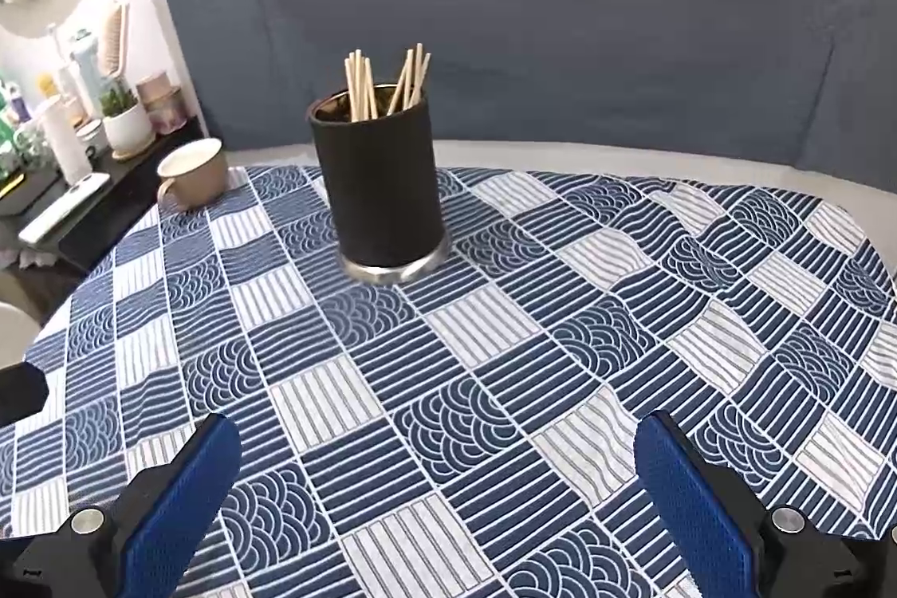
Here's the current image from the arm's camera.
**To set a block down between the black-sleeved metal cup and the beige mug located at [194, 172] in the image, which side of the beige mug should it go on, left or right?**
Right

**Would the beige mug take up more of the picture if it were relocated to the black-sleeved metal cup's position?**
Yes

**If you numbered the black-sleeved metal cup and the beige mug from left to right, which would get number 1: the black-sleeved metal cup or the beige mug?**
The beige mug

**In a depth image where larger numbers mean farther from the camera, which would have the larger value, the black-sleeved metal cup or the beige mug?**
The beige mug

